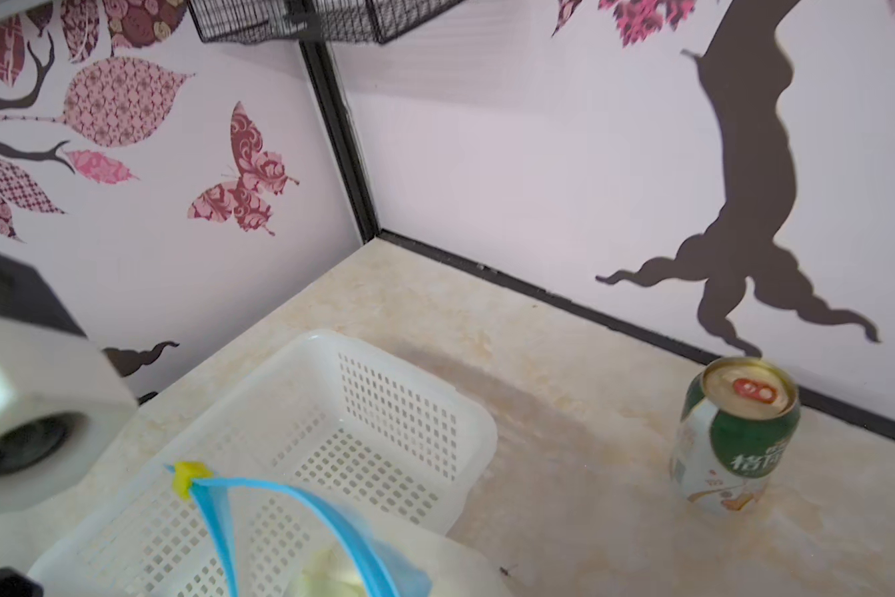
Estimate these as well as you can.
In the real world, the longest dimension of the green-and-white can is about twelve centimetres.
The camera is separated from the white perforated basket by fifty-three centimetres.
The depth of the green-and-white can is thirty centimetres.
